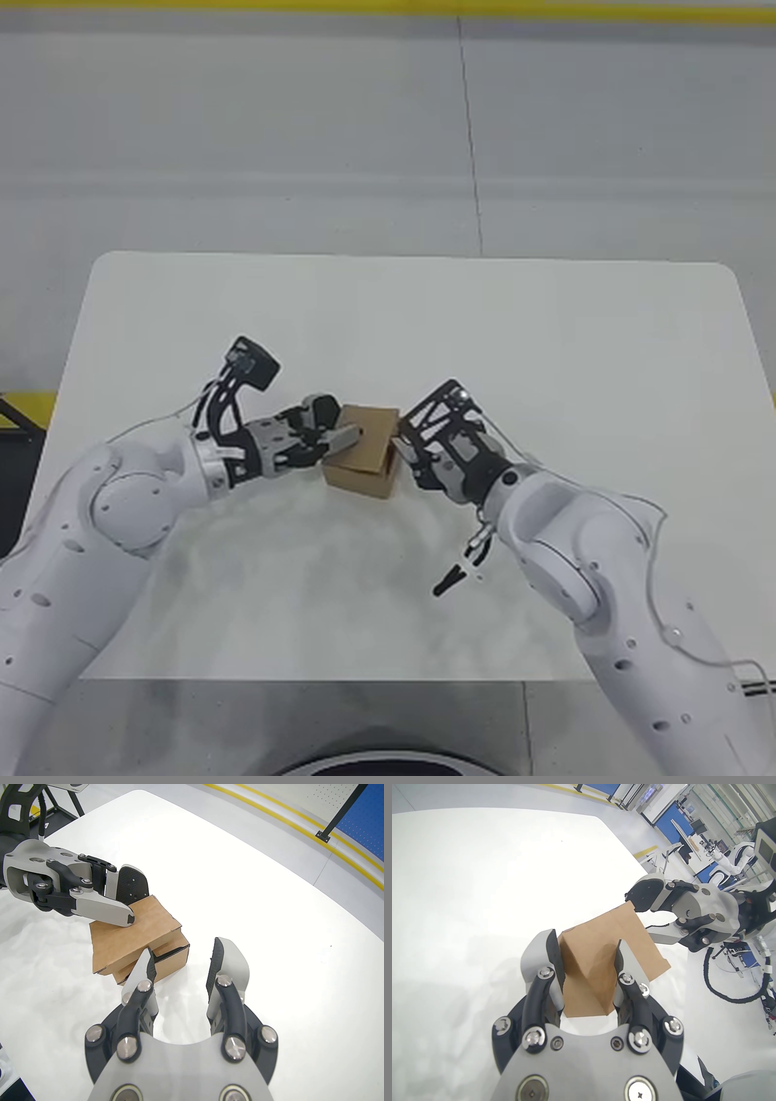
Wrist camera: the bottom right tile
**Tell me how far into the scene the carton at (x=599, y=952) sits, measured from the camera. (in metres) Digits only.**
0.127

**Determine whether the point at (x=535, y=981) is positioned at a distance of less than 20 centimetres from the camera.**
Yes.

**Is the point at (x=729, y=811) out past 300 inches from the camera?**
No.

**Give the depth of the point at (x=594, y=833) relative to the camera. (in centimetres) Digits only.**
45.9

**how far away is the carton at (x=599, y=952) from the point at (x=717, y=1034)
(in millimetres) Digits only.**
2667

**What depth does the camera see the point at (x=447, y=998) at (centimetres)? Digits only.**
12.4

